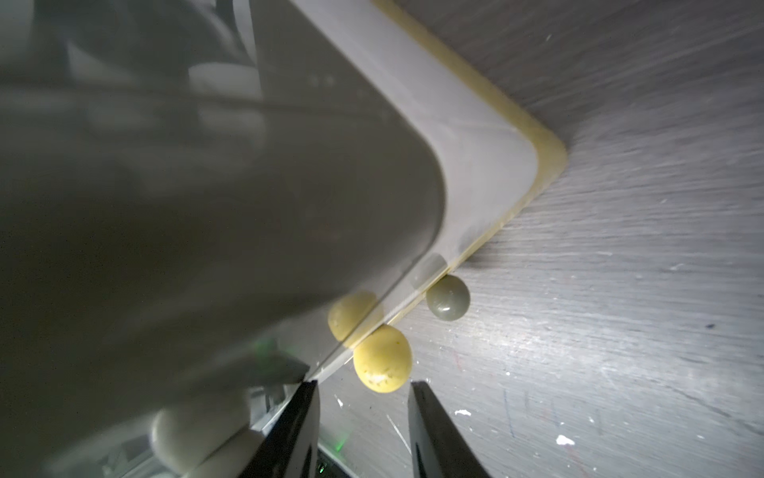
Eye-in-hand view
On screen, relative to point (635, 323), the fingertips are lower.
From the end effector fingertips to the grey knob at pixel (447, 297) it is 9.2 cm.
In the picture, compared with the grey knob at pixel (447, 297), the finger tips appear lower.
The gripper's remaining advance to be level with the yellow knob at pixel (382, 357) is 2.4 cm.
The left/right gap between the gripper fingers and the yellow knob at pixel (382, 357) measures 0.5 cm to the right.
